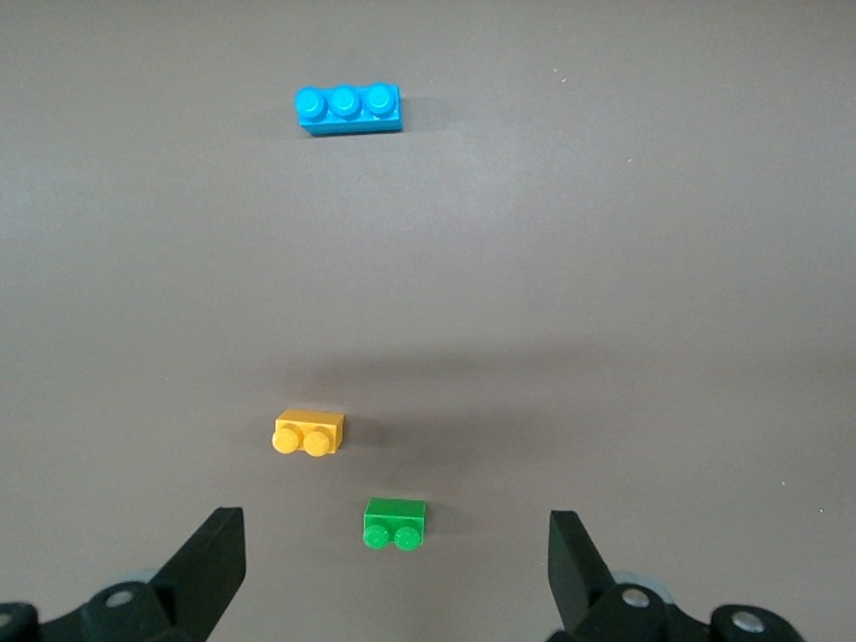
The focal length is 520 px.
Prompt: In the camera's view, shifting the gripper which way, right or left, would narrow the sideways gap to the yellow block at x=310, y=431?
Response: Left.

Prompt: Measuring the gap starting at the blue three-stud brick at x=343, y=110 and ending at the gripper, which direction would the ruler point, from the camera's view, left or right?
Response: Right.

